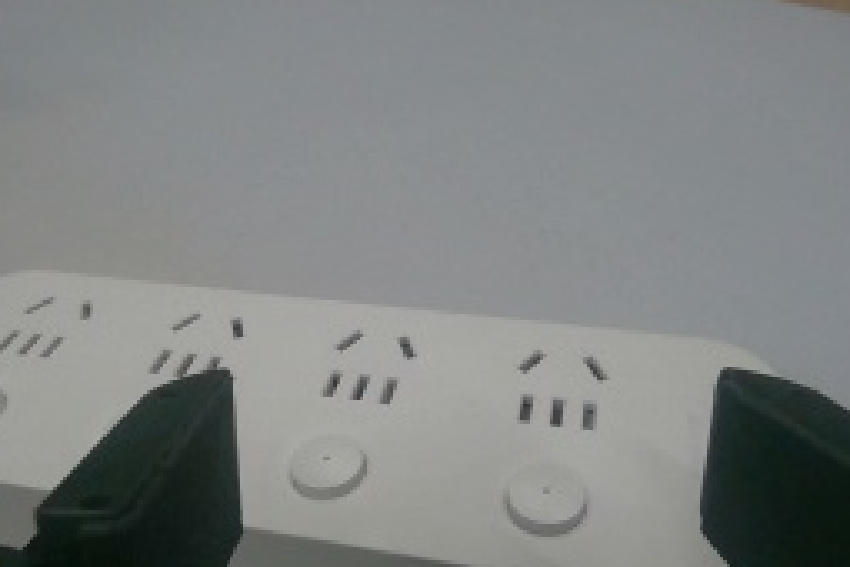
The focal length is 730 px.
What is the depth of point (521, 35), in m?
0.393
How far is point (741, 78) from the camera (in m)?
0.336
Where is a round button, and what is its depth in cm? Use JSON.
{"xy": [548, 498], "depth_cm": 13.3}
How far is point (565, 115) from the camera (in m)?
0.318
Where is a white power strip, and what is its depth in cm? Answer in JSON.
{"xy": [475, 448], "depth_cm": 14.4}
